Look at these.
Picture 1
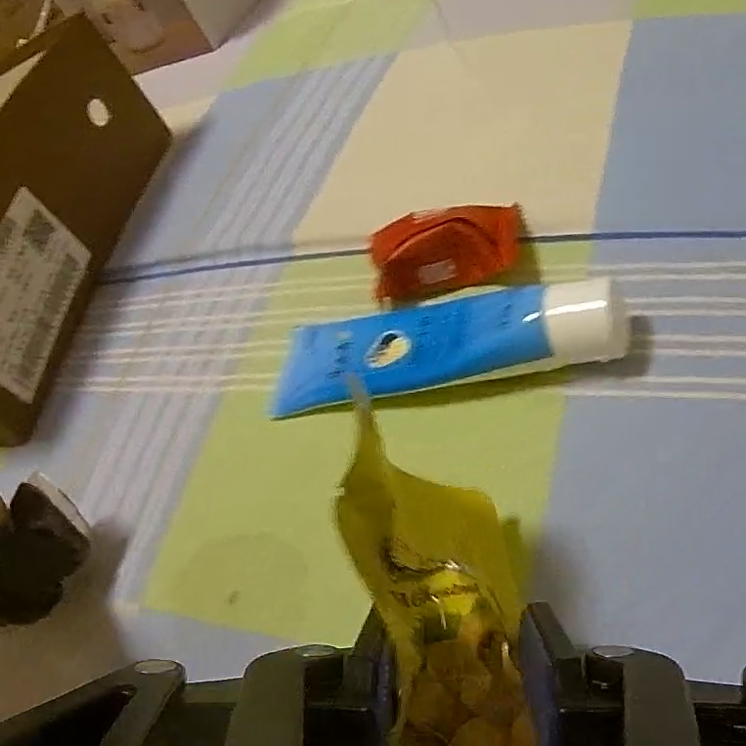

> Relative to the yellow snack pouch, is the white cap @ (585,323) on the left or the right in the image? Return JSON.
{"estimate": "right"}
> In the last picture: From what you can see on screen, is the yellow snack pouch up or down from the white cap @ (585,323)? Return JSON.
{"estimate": "down"}
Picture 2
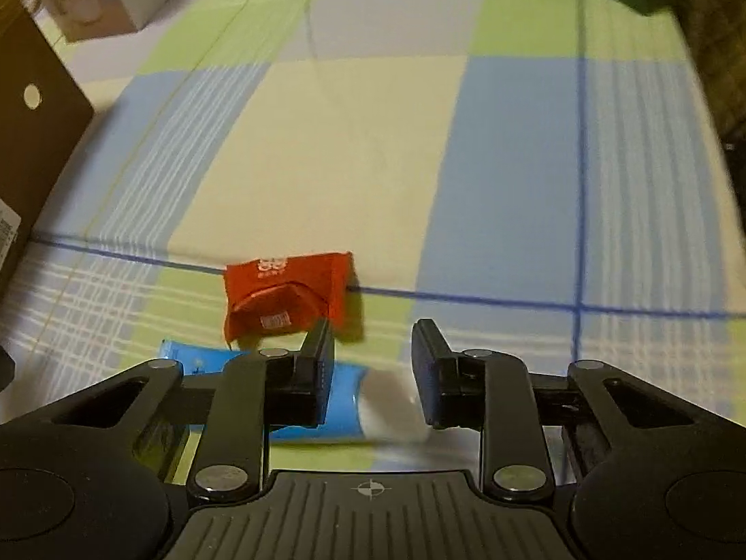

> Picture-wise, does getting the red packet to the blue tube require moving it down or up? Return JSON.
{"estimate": "down"}
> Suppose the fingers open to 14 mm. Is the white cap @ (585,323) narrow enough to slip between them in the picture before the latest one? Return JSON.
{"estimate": false}
